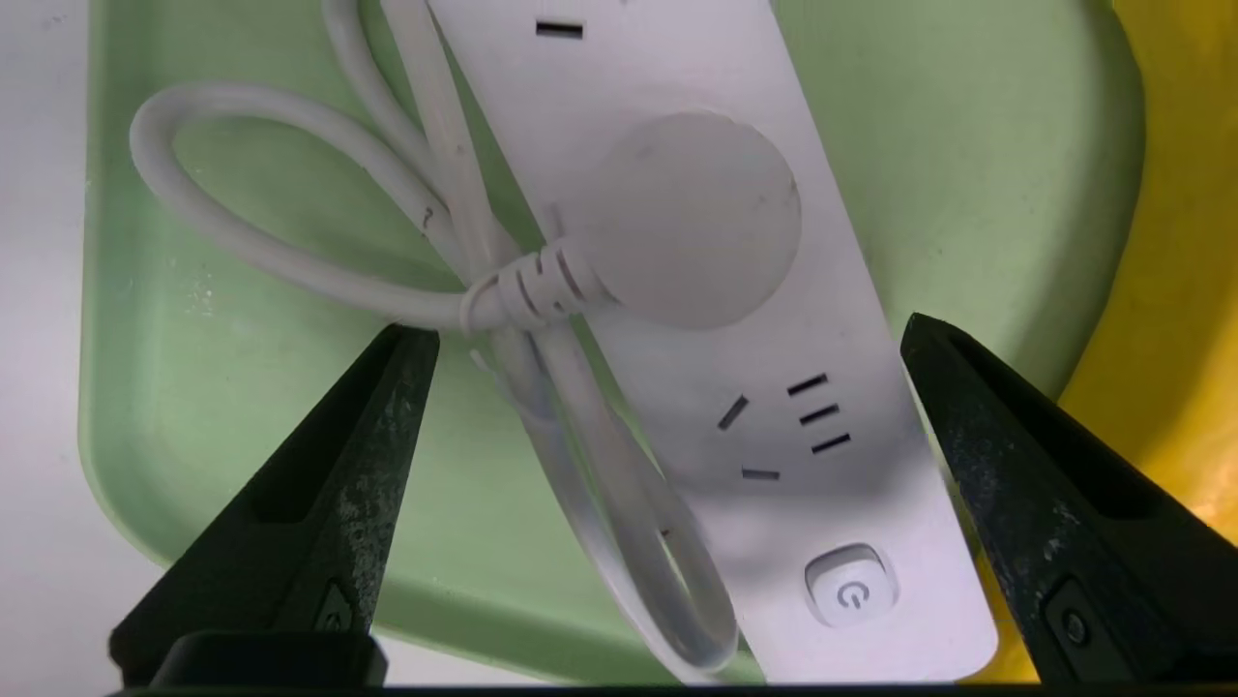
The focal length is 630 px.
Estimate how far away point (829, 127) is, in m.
0.128
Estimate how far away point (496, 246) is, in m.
0.103
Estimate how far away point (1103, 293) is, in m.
0.135
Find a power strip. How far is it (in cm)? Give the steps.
Location: (771, 403)
Endpoints: (618, 379), (861, 257)
Size in pixels = √((861 - 618)² + (379 - 257)²) = 272 px
True size ≈ 4.7 cm
Distance = focal length · true size / size in pixels = 630 · 4.7 / 272 = 10.9 cm
